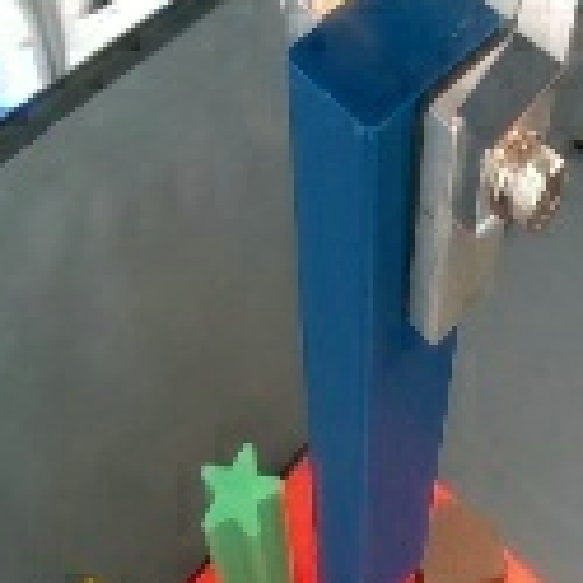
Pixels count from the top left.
Operator: Distance from camera to the point at [244, 137] minus distance to the point at [403, 543]: what is it?
Robot: 26.3 cm farther.
Operator: Of the point at [482, 90] and the point at [380, 394], is the latter farther from the camera?
Robot: Yes.
Operator: Compute the norm of the vector from the point at [482, 90] to the point at [244, 137].
Robot: approx 36.9 cm
Operator: how far away is the point at [468, 146] from the camera in this shot
Robot: About 11.9 cm.
Operator: Next, the distance between the point at [254, 174] and the point at [403, 543].
Robot: It's about 29.3 cm.
Operator: The point at [468, 146] to the point at [62, 557], how far?
Robot: About 35.2 cm apart.
Operator: Is the point at [254, 174] or the point at [62, 557] the nearer one?
Robot: Looks like the point at [62, 557].
